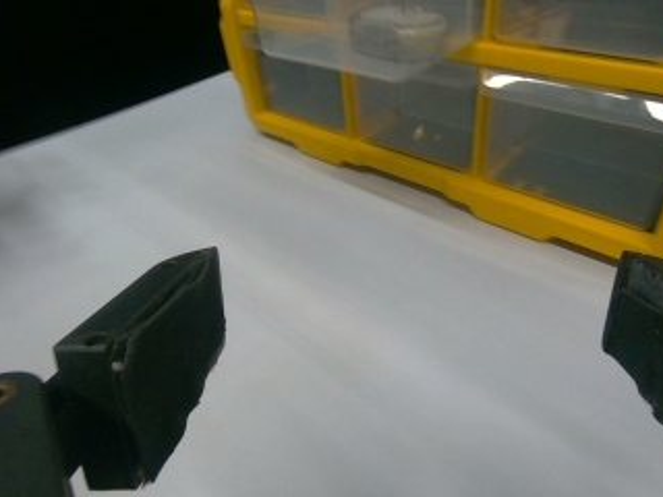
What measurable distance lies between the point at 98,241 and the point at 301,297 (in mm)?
180

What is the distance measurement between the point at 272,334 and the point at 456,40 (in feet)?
0.661

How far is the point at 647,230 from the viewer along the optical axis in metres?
0.252

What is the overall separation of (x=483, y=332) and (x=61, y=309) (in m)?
0.265

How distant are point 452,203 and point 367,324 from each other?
0.135 metres

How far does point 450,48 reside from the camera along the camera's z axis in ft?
0.833

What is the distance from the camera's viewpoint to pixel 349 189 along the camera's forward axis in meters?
0.377

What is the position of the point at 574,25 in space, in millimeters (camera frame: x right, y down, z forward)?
(129, -118, 226)

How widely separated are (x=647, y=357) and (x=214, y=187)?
37.3 cm

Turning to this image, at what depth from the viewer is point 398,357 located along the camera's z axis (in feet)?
0.791

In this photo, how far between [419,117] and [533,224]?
0.369 feet

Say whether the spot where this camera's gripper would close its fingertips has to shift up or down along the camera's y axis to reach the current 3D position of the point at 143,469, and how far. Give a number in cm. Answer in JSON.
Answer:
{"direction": "down", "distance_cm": 2.6}

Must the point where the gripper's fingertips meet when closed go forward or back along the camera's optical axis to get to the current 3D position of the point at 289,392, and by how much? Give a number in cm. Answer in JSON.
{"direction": "forward", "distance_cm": 12.2}

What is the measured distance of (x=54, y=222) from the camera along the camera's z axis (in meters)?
0.390

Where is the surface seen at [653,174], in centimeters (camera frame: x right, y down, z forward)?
(17.7, -4.1, 23.3)

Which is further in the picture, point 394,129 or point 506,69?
point 394,129

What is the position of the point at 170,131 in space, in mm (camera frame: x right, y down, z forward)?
(-176, -130, 514)

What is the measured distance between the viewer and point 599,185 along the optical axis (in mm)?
258

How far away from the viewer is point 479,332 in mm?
247

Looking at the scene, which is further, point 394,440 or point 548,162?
point 548,162

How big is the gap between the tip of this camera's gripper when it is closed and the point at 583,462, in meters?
0.146

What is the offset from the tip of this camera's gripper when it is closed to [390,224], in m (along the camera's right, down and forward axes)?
(0.026, -0.024, 0.222)

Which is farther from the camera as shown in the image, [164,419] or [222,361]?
[222,361]

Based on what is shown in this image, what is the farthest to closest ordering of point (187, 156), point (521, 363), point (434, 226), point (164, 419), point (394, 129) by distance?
point (187, 156) → point (394, 129) → point (434, 226) → point (521, 363) → point (164, 419)

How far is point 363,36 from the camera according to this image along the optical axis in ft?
0.829

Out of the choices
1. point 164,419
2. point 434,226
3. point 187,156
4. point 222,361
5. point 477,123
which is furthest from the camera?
point 187,156

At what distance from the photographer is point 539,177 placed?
0.283 m
